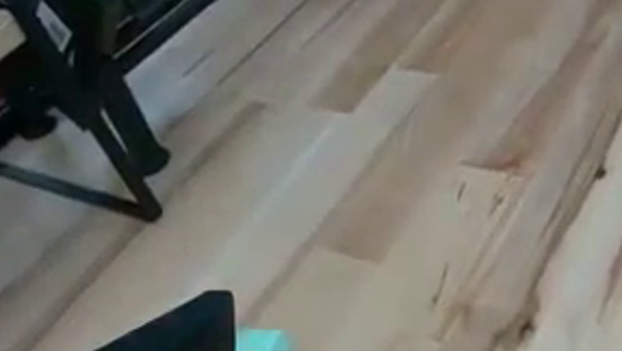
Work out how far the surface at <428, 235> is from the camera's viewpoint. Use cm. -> I'd say 36.8 cm.
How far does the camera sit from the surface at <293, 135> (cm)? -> It's roughly 46.9 cm from the lens.
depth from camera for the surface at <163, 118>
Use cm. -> Maybe 53.2 cm.
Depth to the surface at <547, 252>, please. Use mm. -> It's about 335 mm away.
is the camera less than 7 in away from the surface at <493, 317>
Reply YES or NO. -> NO.
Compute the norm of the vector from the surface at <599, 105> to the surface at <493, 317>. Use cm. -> That's roughly 16.1 cm.
